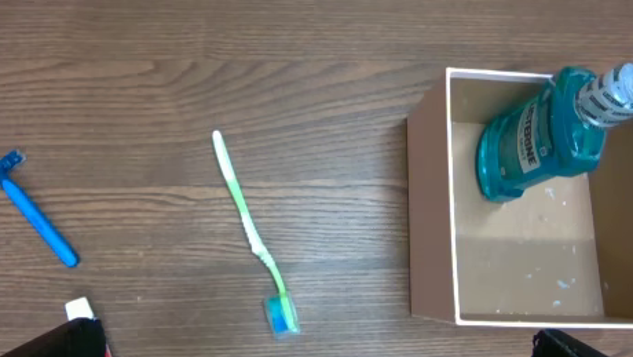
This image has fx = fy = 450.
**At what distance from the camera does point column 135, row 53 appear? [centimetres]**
42.2 cm

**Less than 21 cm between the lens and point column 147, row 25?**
no

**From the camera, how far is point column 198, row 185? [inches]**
15.7 in

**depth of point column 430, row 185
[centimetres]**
35.5 cm

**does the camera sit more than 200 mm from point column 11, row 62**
yes

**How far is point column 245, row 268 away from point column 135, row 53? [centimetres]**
22.7 cm

